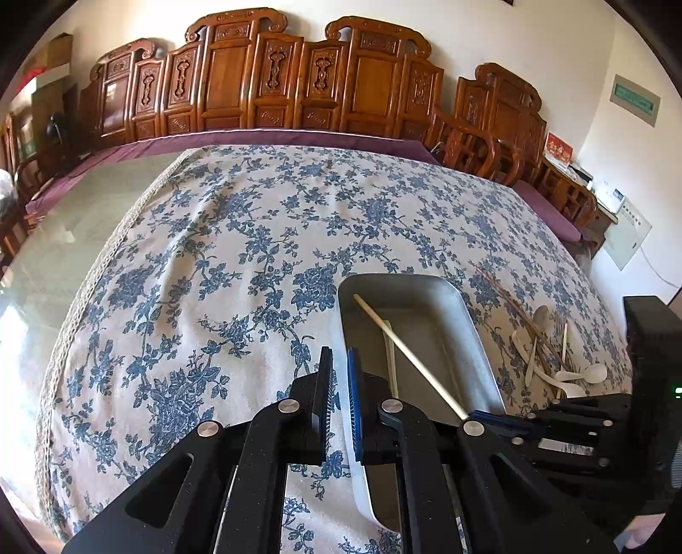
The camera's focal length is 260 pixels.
please estimate depth for the spot at (x=258, y=227)
Report lengths in cm. A rough figure will do. Answer in JSON. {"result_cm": 34}
please estimate depth for the spot at (x=371, y=242)
Report lengths in cm. A rough figure will do. Answer in JSON. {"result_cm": 36}
please estimate depth for the spot at (x=242, y=183)
Report lengths in cm. A rough figure will do. Answer in JSON. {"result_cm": 42}
please estimate depth for the spot at (x=463, y=490)
Report lengths in cm. A rough figure will do. Answer in JSON. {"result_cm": 5}
please estimate depth for the spot at (x=314, y=183)
Report lengths in cm. A rough figure will do. Answer in JSON. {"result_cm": 45}
please estimate depth for the spot at (x=150, y=327)
Report lengths in cm. A rough figure will do. Answer in JSON. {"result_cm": 22}
